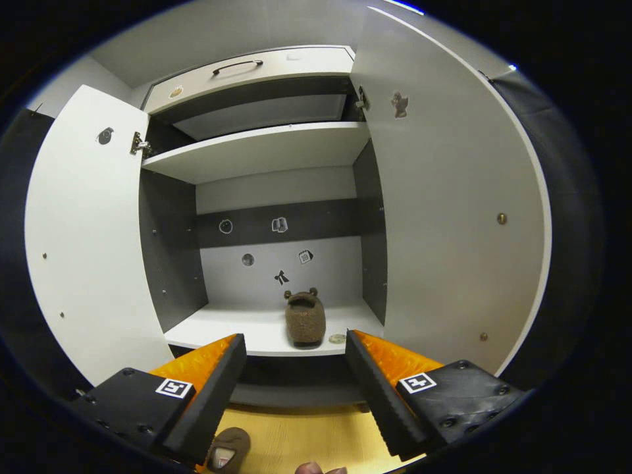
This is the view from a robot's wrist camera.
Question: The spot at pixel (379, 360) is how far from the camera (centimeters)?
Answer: That's 9 centimeters.

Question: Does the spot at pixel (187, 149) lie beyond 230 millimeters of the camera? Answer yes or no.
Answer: yes

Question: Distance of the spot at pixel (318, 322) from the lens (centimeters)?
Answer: Close to 36 centimeters.

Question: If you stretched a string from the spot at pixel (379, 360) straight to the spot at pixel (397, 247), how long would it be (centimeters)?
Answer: My estimate is 22 centimeters.

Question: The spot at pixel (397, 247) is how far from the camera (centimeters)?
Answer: About 29 centimeters from the camera.

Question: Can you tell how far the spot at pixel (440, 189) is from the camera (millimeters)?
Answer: Maybe 169 millimeters.

